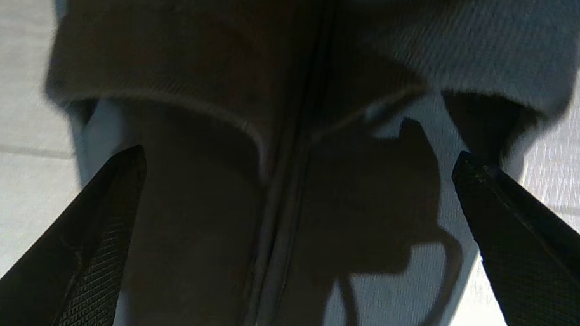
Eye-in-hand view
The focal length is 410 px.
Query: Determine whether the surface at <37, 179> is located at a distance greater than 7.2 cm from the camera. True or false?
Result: True.
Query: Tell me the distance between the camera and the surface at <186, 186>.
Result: Its depth is about 15.3 cm.
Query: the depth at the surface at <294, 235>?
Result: That's 16.1 cm.
